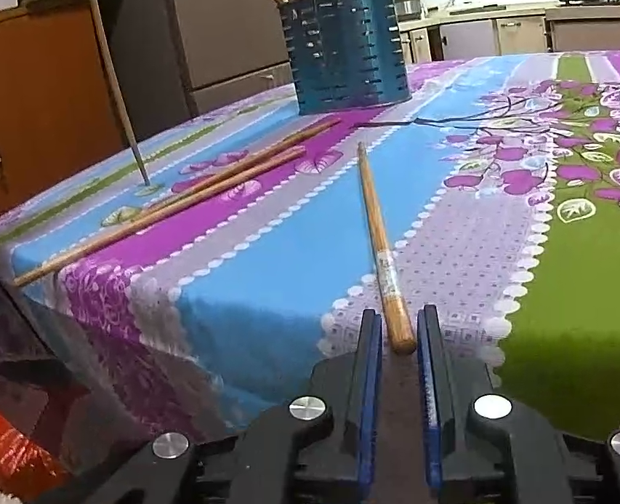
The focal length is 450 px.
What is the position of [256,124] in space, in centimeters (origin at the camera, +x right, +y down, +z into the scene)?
(-7.2, -16.0, 55.3)

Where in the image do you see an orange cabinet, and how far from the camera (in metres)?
(20, 100), 0.861 metres

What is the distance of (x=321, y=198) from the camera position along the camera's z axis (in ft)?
0.830

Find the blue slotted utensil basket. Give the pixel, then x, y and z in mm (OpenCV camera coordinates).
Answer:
(347, 49), at (36, -221, 456)

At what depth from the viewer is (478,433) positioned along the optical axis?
74 mm

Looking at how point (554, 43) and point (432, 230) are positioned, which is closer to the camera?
point (432, 230)

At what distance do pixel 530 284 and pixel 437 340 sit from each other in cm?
4.8

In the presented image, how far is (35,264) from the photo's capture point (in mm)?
288

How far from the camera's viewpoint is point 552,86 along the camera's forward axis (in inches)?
14.35

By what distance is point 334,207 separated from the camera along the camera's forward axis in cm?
23.5

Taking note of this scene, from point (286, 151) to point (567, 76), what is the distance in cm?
34.2

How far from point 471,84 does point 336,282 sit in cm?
40.9

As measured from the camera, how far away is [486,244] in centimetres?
16.3

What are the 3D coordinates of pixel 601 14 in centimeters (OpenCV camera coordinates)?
(99.2, -82.2, 115.3)

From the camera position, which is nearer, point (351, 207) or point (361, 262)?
point (361, 262)

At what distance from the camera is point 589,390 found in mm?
106

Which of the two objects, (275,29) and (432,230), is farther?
(275,29)

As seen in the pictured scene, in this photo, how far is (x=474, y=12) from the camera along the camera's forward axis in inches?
102.94

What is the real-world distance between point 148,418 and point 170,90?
97.6 cm

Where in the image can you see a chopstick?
(111, 71)
